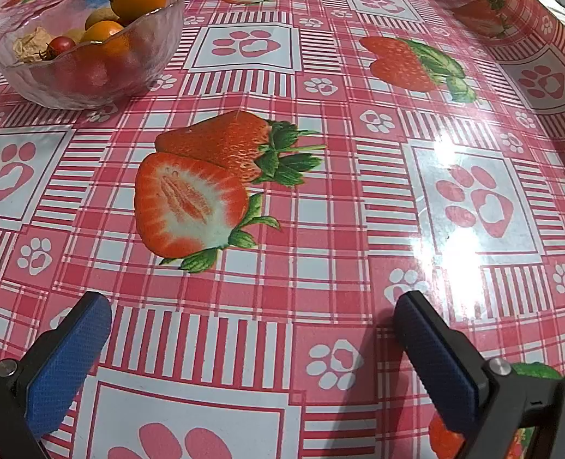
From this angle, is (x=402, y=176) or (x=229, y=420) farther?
(x=402, y=176)

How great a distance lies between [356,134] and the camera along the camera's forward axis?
16.6 cm

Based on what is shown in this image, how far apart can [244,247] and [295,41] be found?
0.17 m

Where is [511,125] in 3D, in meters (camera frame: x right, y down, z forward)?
(0.162, -0.068, 0.186)

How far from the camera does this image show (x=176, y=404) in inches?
3.80

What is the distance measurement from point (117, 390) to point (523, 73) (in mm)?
356

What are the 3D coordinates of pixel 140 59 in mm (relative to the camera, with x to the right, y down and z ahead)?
(-72, -87, 145)

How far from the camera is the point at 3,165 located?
0.14m

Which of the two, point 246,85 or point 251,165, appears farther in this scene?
point 246,85

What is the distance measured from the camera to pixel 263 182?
146 mm

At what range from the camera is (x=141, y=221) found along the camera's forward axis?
0.431ft

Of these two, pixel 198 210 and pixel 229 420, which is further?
pixel 198 210

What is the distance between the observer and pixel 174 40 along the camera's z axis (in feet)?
0.53

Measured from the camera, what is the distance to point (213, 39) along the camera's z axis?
0.695 feet

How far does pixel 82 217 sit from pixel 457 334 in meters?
0.15

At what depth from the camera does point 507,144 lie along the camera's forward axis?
176 millimetres

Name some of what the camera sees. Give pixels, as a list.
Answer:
- glass bowl (85, 46)

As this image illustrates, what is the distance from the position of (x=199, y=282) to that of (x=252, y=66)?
143mm
